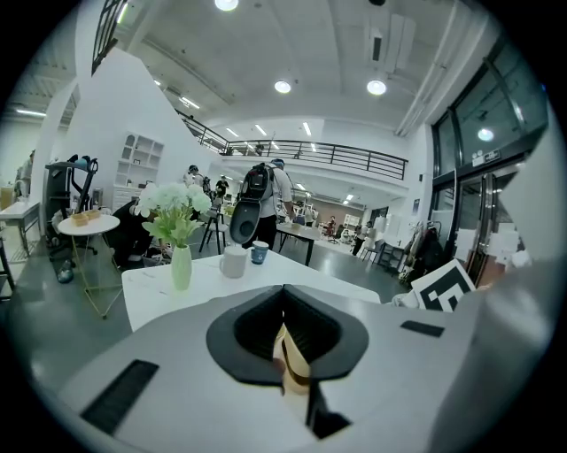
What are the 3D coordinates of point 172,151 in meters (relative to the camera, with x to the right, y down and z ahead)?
(-2.735, -1.768, 2.588)

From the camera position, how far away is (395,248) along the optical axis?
3030mm

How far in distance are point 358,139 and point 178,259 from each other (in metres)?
5.344

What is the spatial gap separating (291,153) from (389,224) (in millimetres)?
4168

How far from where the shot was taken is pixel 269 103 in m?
4.042

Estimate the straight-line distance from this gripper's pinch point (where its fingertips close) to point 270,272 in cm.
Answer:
46.9

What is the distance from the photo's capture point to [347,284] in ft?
1.820

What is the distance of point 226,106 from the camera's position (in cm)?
440.2

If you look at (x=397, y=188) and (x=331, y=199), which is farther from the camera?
(x=331, y=199)

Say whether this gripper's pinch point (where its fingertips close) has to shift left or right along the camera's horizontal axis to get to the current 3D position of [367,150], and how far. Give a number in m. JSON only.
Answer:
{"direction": "right", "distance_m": 2.839}

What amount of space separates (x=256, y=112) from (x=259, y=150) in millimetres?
1581

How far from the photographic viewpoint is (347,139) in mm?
3858

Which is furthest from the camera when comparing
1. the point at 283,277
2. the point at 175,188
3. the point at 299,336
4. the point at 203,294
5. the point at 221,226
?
the point at 221,226

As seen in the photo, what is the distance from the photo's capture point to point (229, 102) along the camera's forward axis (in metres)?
4.280

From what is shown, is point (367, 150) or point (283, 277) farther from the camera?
point (367, 150)

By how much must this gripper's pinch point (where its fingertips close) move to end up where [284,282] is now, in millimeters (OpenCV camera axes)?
(8, 184, 378)

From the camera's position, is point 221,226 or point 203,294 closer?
point 203,294

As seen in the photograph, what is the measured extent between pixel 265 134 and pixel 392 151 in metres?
4.774

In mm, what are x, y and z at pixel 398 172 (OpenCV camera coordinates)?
(3775, -1562, 3322)

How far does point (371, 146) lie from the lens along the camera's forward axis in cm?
360.1

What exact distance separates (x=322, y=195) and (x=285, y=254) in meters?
3.226

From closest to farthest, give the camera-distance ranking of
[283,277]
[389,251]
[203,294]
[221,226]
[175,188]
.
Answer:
[175,188]
[203,294]
[283,277]
[221,226]
[389,251]

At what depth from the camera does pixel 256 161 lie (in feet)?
15.742

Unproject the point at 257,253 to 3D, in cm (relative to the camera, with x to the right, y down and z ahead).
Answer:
(-10.2, 14.0, 56.8)

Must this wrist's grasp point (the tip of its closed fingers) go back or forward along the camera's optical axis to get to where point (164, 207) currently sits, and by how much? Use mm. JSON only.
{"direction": "forward", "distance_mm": 107}

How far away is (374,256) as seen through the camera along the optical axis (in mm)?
3642

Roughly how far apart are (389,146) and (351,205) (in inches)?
98.88
